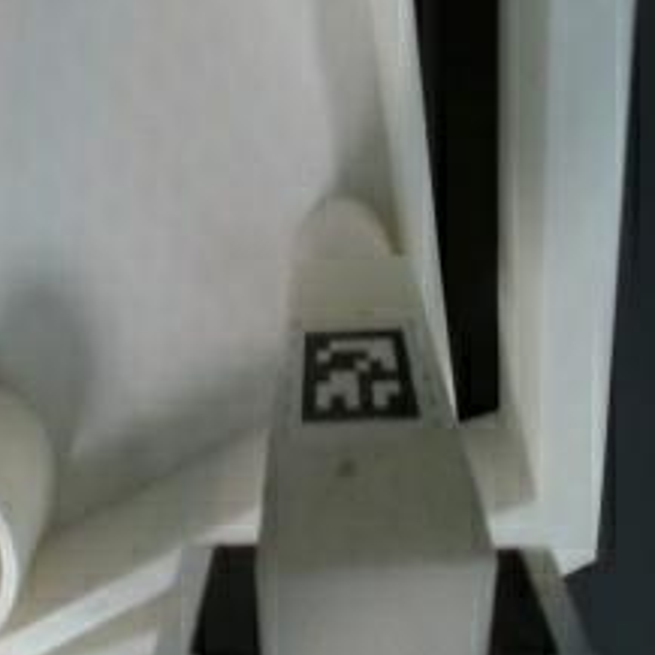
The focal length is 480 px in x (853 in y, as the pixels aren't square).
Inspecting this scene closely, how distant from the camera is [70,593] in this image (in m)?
0.155

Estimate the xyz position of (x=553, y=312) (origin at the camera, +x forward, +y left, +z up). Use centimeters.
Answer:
(12.8, -6.1, 0.2)

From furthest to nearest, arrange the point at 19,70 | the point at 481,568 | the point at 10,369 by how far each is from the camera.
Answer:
the point at 10,369
the point at 19,70
the point at 481,568

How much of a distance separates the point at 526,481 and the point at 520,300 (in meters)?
0.032

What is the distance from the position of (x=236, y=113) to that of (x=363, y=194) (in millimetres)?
39

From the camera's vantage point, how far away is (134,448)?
0.158 meters

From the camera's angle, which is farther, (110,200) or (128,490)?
(128,490)

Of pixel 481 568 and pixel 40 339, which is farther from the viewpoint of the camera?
pixel 40 339

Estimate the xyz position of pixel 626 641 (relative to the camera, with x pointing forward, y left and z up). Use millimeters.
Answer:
(200, -126, -74)

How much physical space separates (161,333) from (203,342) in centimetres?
1.3

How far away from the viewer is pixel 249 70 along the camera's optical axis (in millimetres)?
132

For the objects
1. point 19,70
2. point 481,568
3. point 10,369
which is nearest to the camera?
point 481,568

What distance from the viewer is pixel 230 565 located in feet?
0.269

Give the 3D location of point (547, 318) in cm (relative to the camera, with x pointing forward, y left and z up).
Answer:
(12.8, -5.9, 0.1)

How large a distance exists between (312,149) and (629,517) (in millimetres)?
148

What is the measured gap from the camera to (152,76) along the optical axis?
13.0 centimetres

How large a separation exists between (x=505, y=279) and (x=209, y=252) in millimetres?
92

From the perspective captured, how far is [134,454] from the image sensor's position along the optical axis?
159 mm

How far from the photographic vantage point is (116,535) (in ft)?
0.525

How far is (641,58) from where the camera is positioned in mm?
143

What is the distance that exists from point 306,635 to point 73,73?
11.0 cm

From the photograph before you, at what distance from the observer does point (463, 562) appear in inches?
2.46

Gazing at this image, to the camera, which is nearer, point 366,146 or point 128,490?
point 366,146
